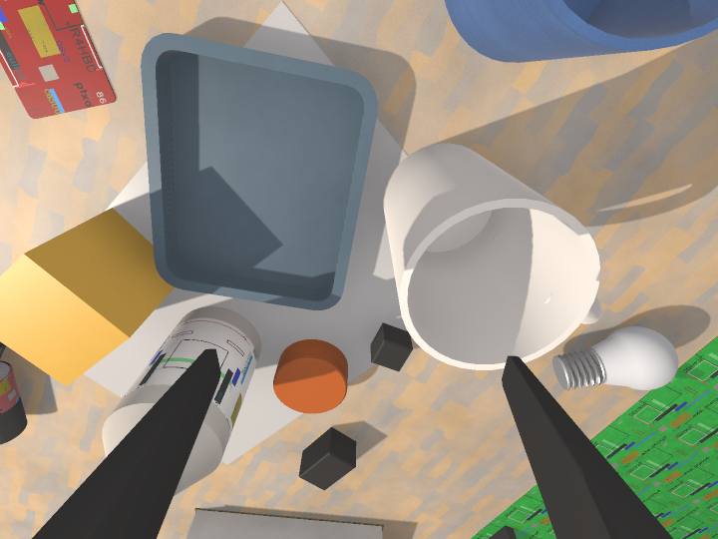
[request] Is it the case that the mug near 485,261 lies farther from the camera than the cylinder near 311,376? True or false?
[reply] false
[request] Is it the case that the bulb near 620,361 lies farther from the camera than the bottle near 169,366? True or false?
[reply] true
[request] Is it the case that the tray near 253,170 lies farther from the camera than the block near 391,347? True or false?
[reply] false
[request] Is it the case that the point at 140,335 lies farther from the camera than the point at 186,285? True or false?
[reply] true
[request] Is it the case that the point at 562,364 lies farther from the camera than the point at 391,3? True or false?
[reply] true
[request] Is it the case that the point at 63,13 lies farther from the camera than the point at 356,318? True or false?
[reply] false
